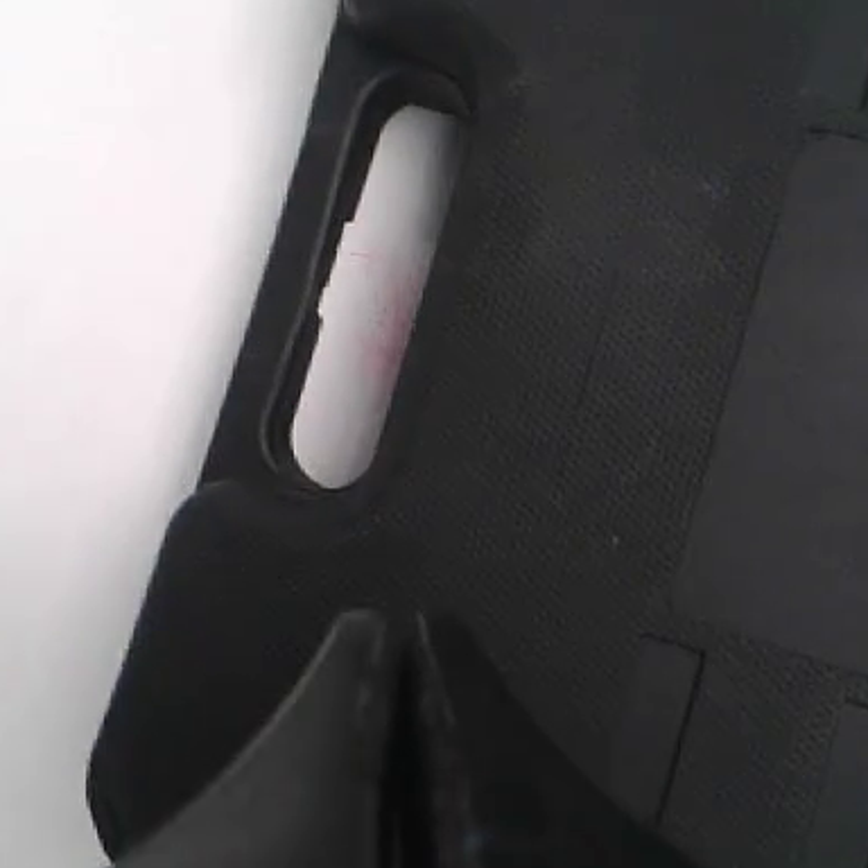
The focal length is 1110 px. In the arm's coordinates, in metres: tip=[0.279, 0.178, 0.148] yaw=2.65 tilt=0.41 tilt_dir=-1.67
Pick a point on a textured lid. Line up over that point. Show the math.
Textured lid: pixel (679, 398)
Going straight down, the gripper lands at: (467, 619)
Offset right in the picture: about 0.042 m
Offset up in the picture: about 0.045 m
Picture right, in the arm's axes = (cos(yaw), sin(yaw)) = (cos(2.65), sin(2.65)) = (-0.882, 0.472)
Picture up, in the arm's axes = (-sin(yaw), cos(yaw)) = (-0.472, -0.882)
Move = offset right * picture right + offset up * picture up = 0.042 * (-0.882, 0.472) + 0.045 * (-0.472, -0.882) = (-0.058, -0.020) m
New position = tip + move = (0.279, 0.178) + (-0.058, -0.020) = (0.221, 0.158) m
Distance to move = sqrt((-0.058)^2 + (-0.020)^2) = 0.061 m
Lined up already (within 0.02 m)? 0.061 >= 0.02, so no
